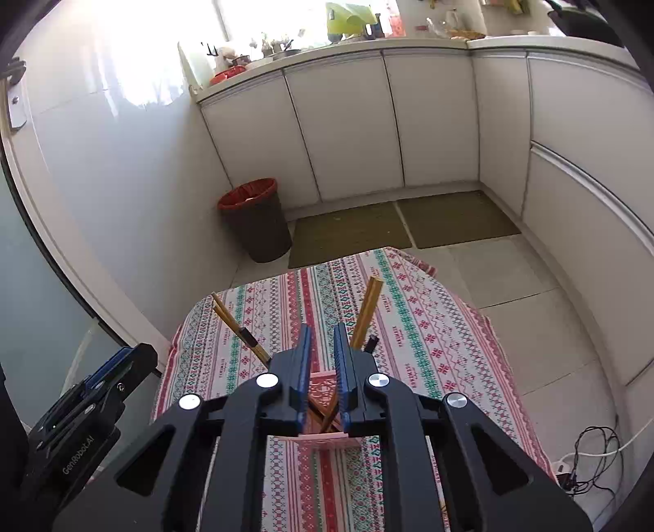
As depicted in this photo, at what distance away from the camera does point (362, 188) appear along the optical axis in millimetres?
1119

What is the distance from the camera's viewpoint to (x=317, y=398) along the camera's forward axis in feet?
0.874

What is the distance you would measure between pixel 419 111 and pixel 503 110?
361 millimetres

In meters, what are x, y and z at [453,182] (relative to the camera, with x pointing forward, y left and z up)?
(1.065, -0.638, 0.430)

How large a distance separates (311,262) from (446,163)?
2.528 ft

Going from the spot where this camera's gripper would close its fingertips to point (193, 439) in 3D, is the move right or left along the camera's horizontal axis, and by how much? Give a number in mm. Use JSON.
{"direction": "left", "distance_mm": 36}

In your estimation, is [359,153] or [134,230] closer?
[134,230]

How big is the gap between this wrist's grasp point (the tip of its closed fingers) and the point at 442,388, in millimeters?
262

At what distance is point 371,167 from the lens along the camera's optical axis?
1.046m

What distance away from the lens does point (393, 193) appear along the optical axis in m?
1.139

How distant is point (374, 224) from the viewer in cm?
107.8

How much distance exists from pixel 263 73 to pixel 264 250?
2.475ft

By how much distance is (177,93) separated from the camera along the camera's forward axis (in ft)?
2.229

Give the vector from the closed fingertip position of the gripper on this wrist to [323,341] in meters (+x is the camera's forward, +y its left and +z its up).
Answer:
(0.275, -0.001, -0.081)

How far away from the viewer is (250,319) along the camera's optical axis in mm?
476

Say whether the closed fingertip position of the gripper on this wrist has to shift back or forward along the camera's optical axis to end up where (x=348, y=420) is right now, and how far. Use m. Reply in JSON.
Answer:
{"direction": "back", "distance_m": 0.067}

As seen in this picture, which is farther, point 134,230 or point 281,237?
point 281,237

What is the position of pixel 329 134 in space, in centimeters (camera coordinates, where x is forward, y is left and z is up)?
(94.7, -2.7, 56.6)

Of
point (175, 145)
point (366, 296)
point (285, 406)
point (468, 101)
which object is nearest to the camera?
point (285, 406)

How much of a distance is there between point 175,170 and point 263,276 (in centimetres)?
54.5

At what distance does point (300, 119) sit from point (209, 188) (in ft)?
1.549

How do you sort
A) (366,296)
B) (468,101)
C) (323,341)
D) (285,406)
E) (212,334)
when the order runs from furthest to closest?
1. (468,101)
2. (212,334)
3. (323,341)
4. (366,296)
5. (285,406)

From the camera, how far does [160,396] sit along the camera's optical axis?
37.3 centimetres

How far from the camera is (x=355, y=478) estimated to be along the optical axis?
231 mm

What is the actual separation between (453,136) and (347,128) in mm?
481

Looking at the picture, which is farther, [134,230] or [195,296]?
[195,296]

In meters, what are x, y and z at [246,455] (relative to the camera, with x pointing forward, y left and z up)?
(0.045, 0.018, -0.043)
